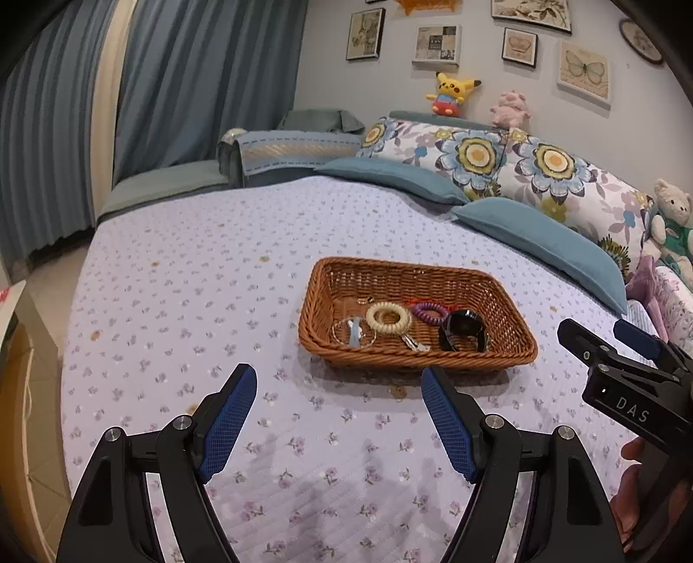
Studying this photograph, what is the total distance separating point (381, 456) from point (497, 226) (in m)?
0.721

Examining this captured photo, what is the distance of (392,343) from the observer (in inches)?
12.98

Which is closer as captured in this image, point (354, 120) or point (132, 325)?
point (132, 325)

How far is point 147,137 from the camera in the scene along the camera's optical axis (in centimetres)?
135.8

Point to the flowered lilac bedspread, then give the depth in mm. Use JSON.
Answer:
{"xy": [173, 303], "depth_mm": 349}

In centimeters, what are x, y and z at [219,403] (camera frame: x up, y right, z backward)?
(-3.8, -4.3, -8.3)

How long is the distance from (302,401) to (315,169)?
111.4 cm

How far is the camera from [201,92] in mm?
1444

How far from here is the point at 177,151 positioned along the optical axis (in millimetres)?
1622

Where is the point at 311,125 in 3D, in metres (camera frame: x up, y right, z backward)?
(1.282, -0.219, -1.704)

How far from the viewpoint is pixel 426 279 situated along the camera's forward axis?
1.313 ft

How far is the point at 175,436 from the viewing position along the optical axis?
0.063 metres

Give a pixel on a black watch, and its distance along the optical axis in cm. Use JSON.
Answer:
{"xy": [464, 331], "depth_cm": 32.9}

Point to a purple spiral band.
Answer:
(429,312)

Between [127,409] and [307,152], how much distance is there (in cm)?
121.5

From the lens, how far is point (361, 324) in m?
0.349

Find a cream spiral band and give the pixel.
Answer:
(389, 317)

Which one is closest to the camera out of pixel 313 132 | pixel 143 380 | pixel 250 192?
pixel 143 380

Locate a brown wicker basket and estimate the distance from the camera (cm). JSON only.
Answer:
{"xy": [329, 277], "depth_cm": 39.8}

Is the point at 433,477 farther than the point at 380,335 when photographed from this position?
No

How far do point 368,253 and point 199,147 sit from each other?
80.07 inches

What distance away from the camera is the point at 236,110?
1723mm
